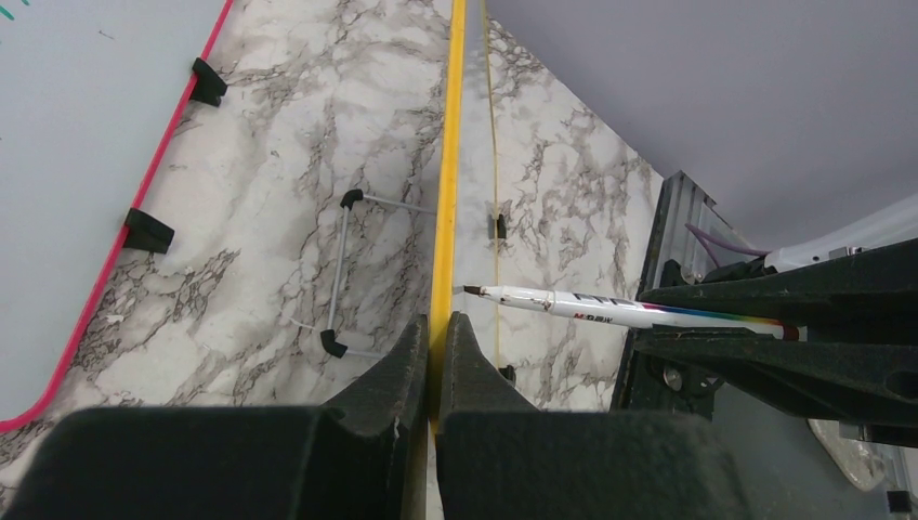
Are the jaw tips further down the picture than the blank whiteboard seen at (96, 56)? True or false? True
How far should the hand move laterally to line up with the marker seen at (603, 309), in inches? Right 2.4 inches
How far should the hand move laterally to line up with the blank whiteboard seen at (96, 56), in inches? Left 8.6 inches
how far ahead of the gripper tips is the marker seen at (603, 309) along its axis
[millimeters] About 23 millimeters
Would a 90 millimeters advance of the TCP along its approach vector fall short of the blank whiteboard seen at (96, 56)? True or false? True
